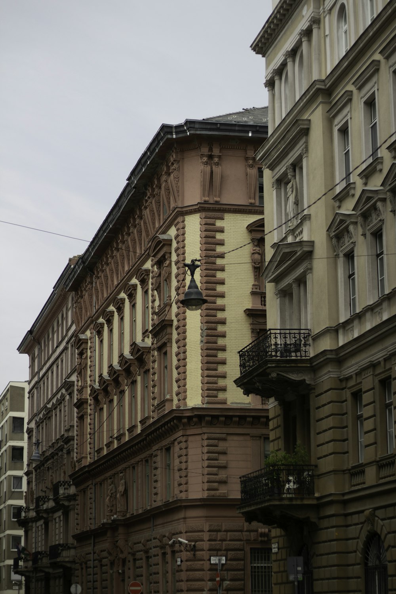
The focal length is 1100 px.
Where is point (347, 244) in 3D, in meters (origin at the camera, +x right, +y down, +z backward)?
(4.22, -1.48, -31.02)

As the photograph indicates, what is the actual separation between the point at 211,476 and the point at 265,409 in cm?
358

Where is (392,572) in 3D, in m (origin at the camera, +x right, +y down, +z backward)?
(4.81, 6.83, -27.19)

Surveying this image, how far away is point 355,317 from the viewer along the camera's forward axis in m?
30.1

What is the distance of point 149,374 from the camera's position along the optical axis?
51812mm

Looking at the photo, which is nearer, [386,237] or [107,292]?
[386,237]

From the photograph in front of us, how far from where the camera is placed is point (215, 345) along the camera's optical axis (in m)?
45.5

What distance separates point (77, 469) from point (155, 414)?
19331 mm

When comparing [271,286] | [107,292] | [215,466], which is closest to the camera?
[271,286]

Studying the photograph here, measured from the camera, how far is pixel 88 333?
68.4 metres

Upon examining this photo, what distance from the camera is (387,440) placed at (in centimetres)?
2834

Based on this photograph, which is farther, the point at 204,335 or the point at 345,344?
the point at 204,335

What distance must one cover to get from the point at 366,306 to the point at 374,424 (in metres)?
3.14

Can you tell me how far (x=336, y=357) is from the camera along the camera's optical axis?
1232 inches

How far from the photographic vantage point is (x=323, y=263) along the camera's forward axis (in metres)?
32.2

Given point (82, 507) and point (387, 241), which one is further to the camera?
point (82, 507)

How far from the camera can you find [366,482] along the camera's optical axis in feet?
95.0

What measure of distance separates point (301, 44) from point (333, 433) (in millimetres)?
12832

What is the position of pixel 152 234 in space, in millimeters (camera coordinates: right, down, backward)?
(-2148, -2955, -52000)

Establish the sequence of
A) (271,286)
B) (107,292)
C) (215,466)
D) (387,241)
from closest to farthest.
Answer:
(387,241)
(271,286)
(215,466)
(107,292)

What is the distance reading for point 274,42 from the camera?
1499 inches

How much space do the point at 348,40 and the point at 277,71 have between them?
234 inches

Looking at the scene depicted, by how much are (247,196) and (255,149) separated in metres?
2.13
